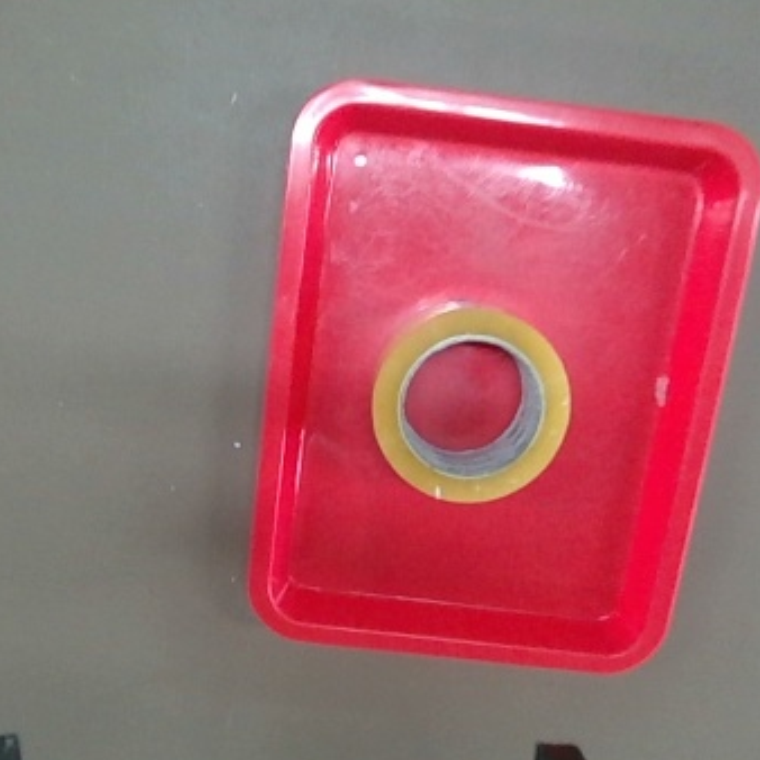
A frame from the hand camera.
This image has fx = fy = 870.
**How much distance lies between the tape at (473, 405) and the tray at (360, 565), point to point?**
Between the tape and the tray, the distance is 4.9 inches.

**the depth at the tray?**
The camera is separated from the tray by 22.2 inches.

**How wide does the tray measure?**
The physical width of the tray comes out to 10.4 inches.

